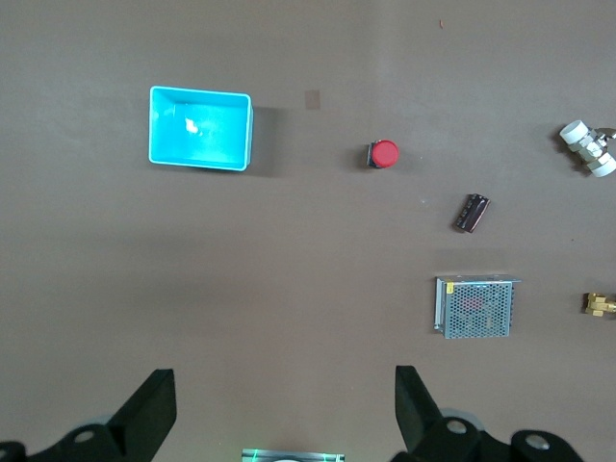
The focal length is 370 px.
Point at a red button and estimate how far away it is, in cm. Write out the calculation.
Position in the image: (386, 153)
Endpoints: (371, 150), (397, 157)
Apparent span = √((397 − 371)² + (157 − 150)²) = 27 px
Real span ≈ 3.9 cm
Distance from the camera = focal length × real span ÷ apparent span = 370 × 3.9 ÷ 27 = 53.4 cm
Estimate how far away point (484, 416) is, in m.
0.69
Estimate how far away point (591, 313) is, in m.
0.64
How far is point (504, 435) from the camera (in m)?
0.70
